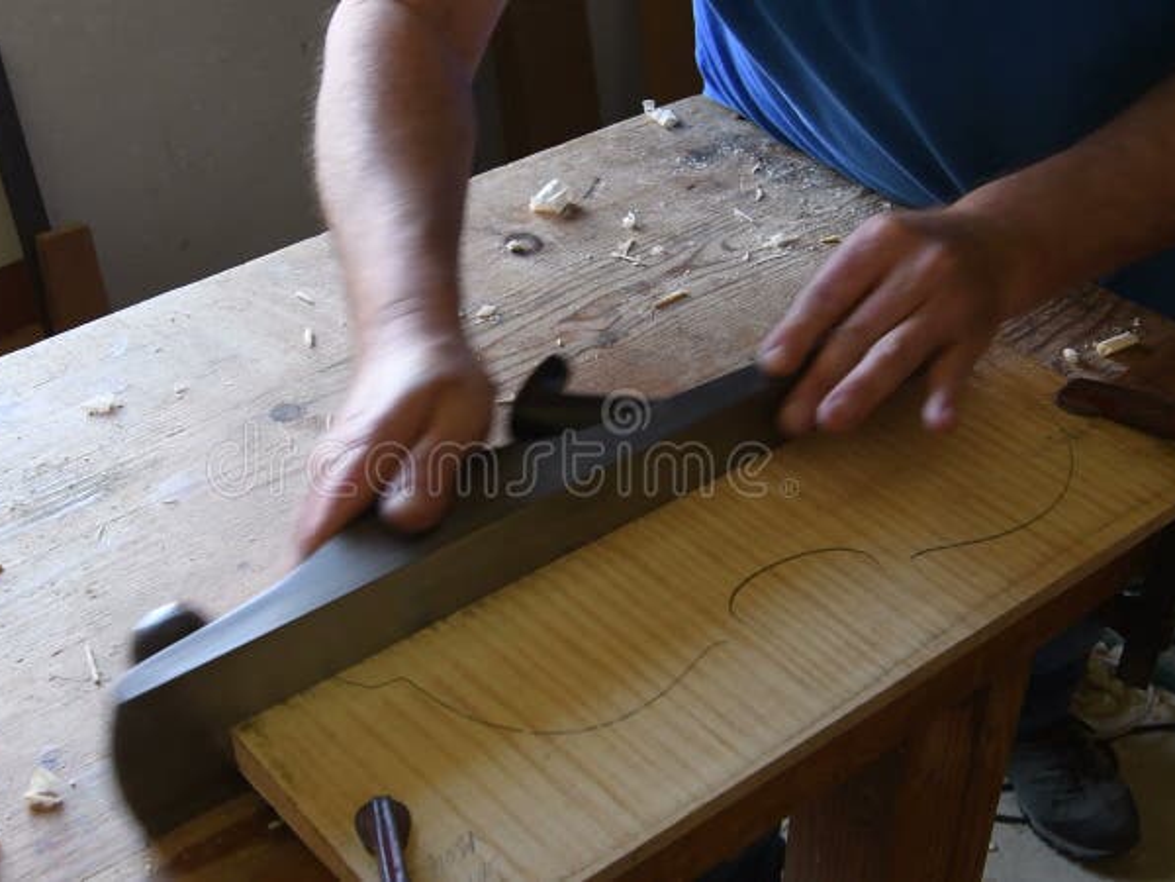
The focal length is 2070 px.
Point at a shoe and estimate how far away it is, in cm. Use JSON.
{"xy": [1074, 792], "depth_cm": 255.4}
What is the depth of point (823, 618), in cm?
147.8
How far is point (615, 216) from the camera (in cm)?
198.0
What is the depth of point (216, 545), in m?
1.605
